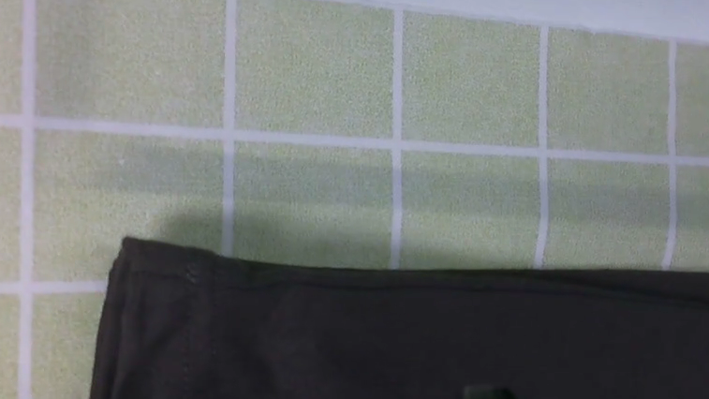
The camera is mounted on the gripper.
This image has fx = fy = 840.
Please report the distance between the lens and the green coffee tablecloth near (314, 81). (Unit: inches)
9 inches.
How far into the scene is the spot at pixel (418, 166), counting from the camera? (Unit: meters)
0.24 meters.
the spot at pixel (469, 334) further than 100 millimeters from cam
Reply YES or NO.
YES.
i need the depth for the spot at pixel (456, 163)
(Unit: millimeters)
240 millimeters.
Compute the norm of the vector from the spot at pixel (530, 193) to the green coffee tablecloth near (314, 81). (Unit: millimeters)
72 millimeters.
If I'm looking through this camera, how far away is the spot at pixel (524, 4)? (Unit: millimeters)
251 millimeters.
